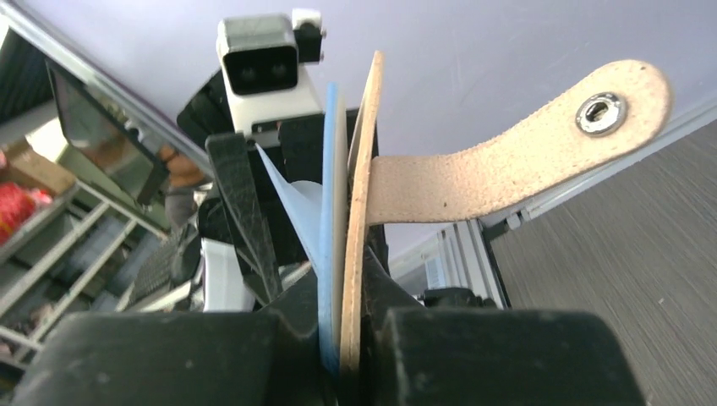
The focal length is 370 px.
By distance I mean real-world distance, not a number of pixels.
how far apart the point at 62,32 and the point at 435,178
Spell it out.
twenty-nine inches
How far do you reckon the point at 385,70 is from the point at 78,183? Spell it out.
one hundred fifty-eight inches
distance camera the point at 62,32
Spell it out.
twenty-three inches
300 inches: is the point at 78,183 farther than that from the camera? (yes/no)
no
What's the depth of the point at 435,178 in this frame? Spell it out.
four inches
